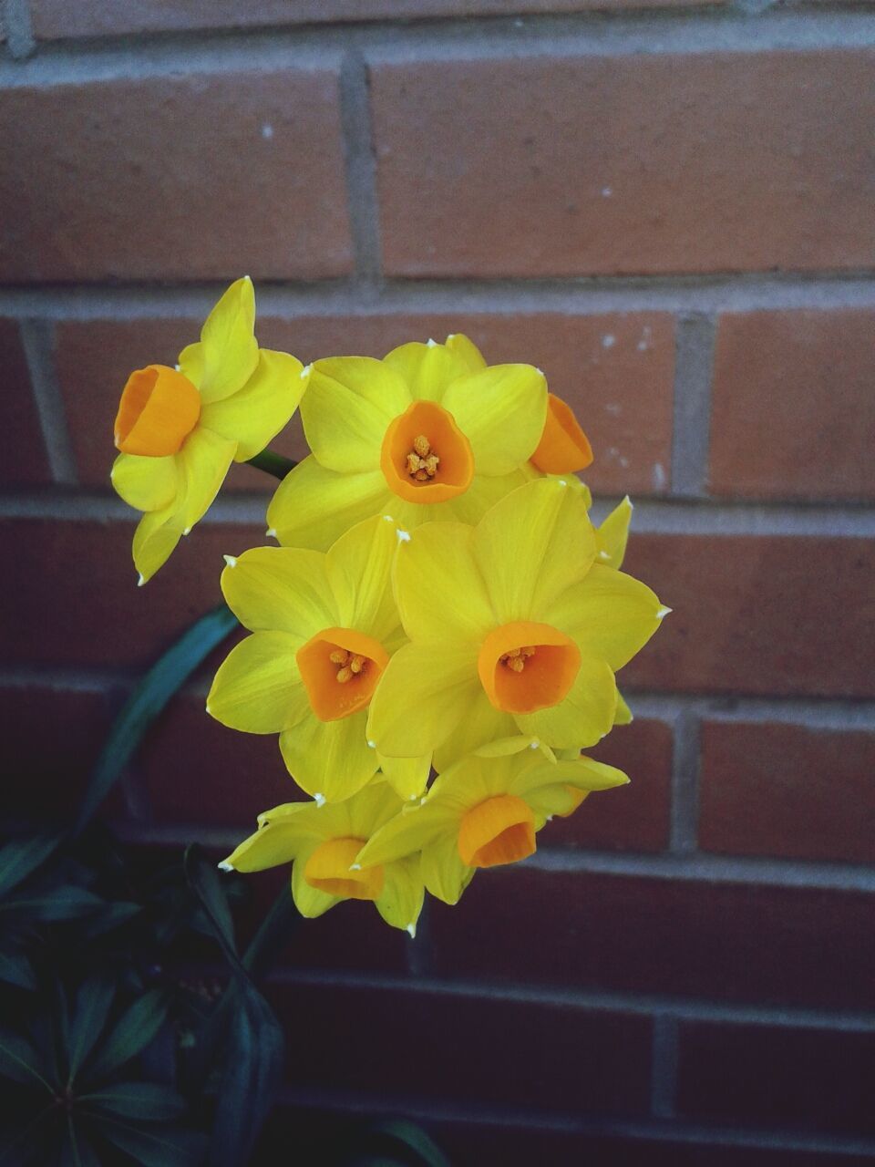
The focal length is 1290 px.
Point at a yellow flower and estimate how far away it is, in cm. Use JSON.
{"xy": [199, 424], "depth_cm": 29.1}
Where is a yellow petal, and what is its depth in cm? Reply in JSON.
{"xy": [533, 549], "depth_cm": 26.8}
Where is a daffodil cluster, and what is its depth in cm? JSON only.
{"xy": [398, 603], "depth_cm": 25.8}
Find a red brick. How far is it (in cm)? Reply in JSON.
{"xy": [541, 341], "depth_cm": 39.3}
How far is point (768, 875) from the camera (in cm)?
46.4
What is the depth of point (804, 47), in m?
0.355
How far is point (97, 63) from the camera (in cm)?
38.2
